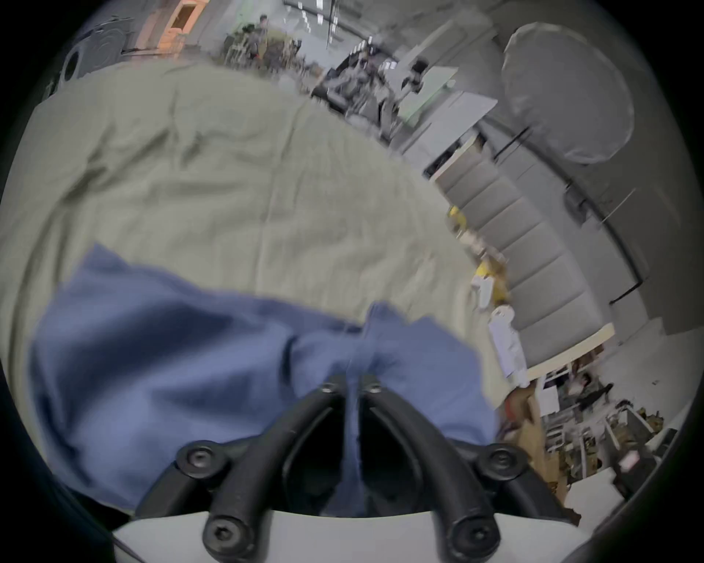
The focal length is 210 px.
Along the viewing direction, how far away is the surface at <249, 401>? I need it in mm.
105 mm

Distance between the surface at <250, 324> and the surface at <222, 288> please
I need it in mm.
38 mm

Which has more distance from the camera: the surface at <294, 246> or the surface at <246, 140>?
The surface at <246, 140>

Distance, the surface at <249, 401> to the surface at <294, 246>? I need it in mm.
150 mm

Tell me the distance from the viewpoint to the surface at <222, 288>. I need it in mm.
140 mm

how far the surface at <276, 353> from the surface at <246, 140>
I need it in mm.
312 mm

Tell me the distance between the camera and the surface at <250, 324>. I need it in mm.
134 mm

